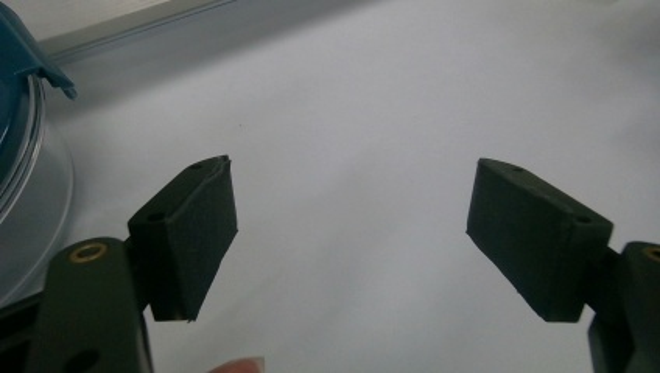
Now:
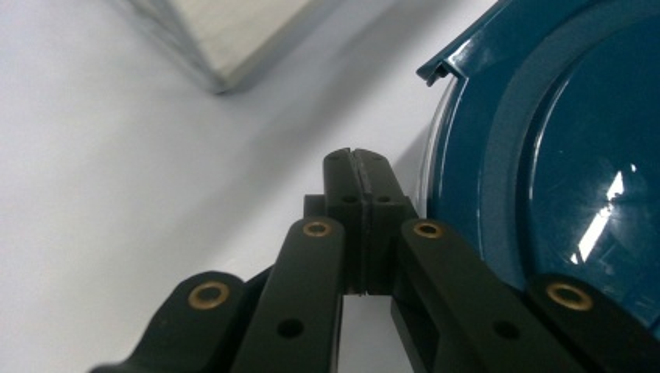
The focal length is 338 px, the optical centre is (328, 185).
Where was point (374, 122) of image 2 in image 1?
[114, 116]
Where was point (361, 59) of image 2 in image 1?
[130, 76]
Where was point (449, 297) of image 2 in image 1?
on the gripper
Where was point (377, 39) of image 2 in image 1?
[150, 66]
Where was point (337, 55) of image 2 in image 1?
[113, 69]
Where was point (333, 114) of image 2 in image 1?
[85, 104]
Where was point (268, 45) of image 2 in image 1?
[52, 46]
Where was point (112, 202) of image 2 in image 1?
out of view
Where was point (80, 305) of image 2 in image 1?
out of view
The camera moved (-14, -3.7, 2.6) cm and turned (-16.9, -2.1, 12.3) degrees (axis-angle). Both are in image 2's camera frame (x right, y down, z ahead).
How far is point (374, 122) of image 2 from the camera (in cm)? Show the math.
In image 1: (114, 116)
Lens distortion: small
Without the rotation = (114, 116) rotated by (16.9, 2.1, -12.3) degrees = (92, 58)
Disparity in x = 92 - 374 = -282 px
Pixels from centre = 92 - 328 = -236 px
Depth = (focal length * move right - pixels from centre * move ahead) / disparity = (338 * (-14) - (-236) * 2.6) / (-282) = (-4732 - (-613.6)) / (-282) = -4118.4 / (-282) = 14.6 cm
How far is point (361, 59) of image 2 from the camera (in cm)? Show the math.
In image 1: (130, 76)
Lens distortion: small
Without the rotation = (130, 76) rotated by (16.9, 2.1, -12.3) degrees = (90, 8)
Disparity in x = 90 - 361 = -271 px
Pixels from centre = 90 - 328 = -238 px
Depth = (focal length * move right - pixels from centre * move ahead) / disparity = (338 * (-14) - (-238) * 2.6) / (-271) = (-4732 - (-618.8)) / (-271) = -4113.2 / (-271) = 15.2 cm
